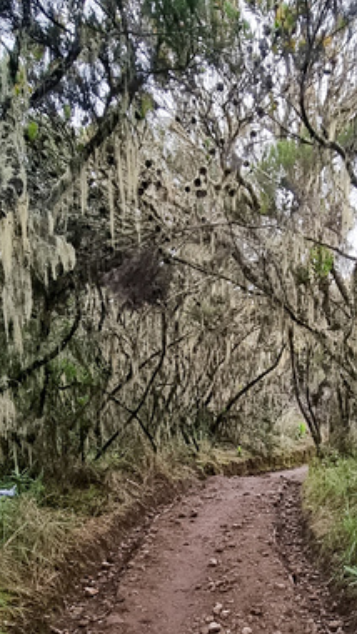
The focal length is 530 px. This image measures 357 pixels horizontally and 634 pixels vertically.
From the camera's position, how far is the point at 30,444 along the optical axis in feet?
16.6

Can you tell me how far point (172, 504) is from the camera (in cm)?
615

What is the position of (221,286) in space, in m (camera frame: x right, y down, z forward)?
(0.61, -0.33, 7.55)

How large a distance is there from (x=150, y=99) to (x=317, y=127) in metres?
1.64

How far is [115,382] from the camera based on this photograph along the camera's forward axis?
6.90 meters

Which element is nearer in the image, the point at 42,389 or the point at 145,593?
the point at 145,593

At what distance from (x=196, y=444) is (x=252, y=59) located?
5532 mm

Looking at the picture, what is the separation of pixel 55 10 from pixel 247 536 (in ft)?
15.4

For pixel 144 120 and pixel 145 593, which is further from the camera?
pixel 144 120

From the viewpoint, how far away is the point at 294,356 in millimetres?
6504

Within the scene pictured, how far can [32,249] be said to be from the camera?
185 inches

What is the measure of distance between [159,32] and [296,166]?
277cm

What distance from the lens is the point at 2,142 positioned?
4135 millimetres

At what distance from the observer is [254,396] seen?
11.4m

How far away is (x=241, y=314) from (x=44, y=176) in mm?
5141

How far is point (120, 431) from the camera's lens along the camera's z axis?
6.56 metres

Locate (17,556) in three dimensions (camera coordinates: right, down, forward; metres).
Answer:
(-1.15, 1.72, 3.64)

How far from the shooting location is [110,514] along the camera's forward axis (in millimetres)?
5007

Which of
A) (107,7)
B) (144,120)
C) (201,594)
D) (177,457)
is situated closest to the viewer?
(201,594)

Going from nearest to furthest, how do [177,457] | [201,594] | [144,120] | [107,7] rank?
[201,594] → [107,7] → [144,120] → [177,457]

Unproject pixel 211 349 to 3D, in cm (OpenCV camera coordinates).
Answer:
(60, 67, 957)

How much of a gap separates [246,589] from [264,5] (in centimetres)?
544
